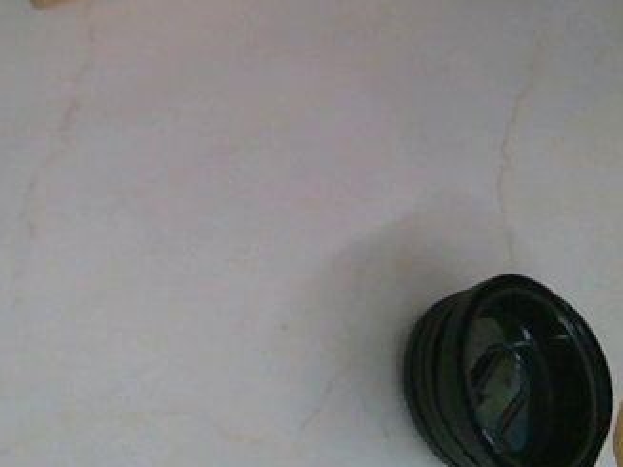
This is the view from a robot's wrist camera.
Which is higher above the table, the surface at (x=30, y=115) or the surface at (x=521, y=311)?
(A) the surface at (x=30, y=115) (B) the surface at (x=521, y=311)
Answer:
B
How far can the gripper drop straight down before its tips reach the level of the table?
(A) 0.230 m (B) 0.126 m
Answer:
A
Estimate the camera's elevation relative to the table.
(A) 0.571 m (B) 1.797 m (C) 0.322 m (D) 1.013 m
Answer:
C
